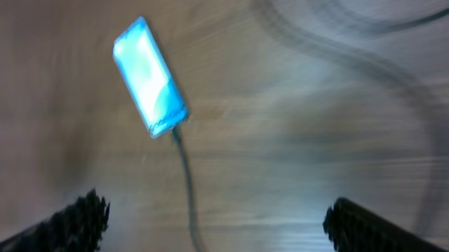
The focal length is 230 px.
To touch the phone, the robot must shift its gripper 12.3 cm to the left, 1.5 cm up and 27.3 cm forward.
